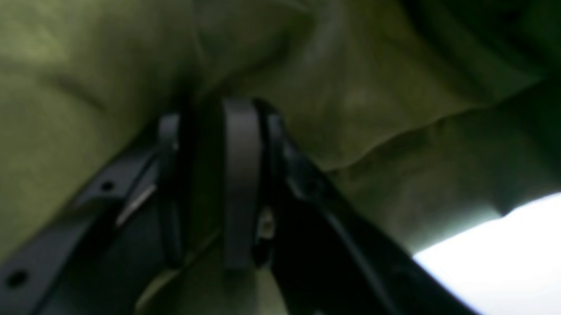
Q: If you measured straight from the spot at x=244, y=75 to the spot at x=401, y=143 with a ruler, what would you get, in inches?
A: around 2.1 inches
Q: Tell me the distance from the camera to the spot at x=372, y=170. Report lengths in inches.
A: around 5.0 inches
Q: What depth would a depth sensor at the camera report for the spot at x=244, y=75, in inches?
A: around 4.5 inches
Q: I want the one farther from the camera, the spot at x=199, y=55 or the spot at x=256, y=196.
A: the spot at x=199, y=55
